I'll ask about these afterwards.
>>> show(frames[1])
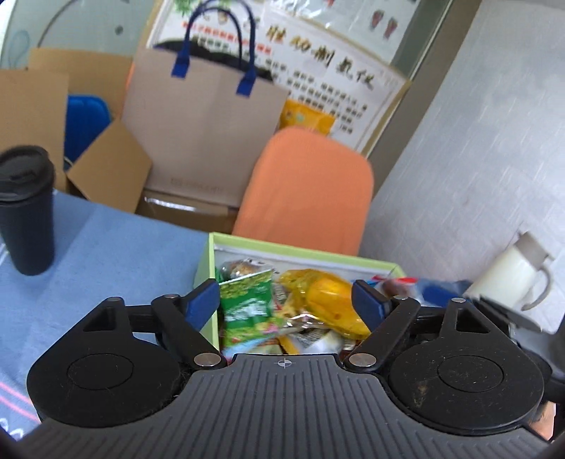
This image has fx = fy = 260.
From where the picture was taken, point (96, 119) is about 19.1 in away.
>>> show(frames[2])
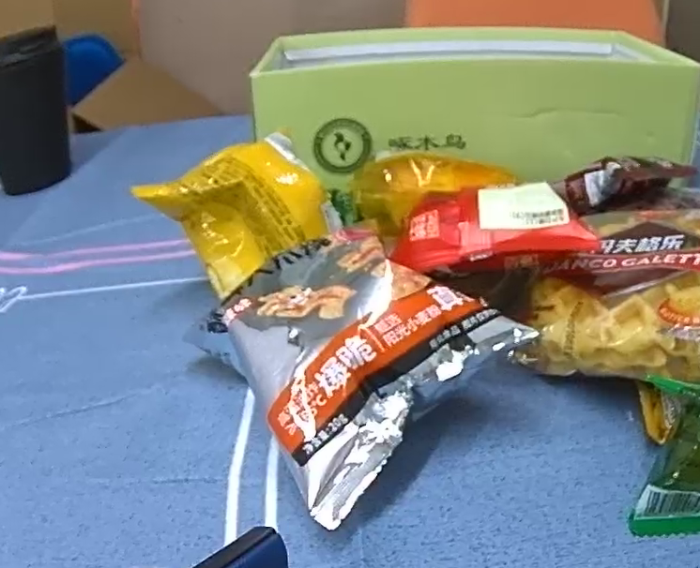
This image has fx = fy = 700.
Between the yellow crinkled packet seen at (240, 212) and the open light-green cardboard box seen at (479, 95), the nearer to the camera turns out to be the yellow crinkled packet.
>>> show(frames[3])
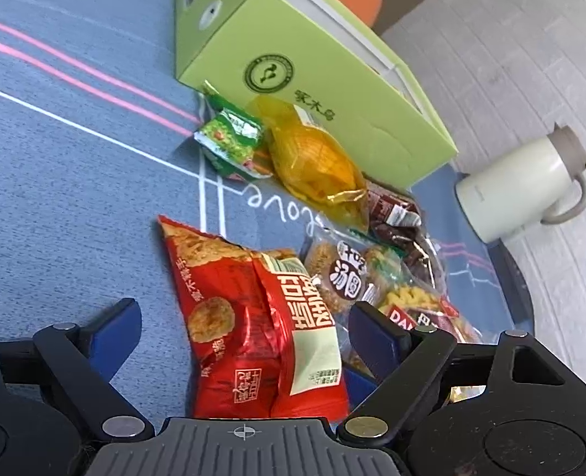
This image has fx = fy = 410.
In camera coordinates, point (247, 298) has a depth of 6.8 in.
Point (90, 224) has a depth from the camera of 6.5 in.
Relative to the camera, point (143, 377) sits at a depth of 5.9 in.
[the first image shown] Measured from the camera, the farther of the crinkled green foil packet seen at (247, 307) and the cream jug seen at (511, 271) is the cream jug.
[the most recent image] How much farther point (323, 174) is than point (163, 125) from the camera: 2.4 in.
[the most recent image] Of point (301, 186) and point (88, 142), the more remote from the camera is point (301, 186).
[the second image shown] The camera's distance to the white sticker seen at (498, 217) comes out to 10.8 in.
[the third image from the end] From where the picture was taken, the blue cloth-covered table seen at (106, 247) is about 11.0 in away.
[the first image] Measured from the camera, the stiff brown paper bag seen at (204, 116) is 24.5 in away.
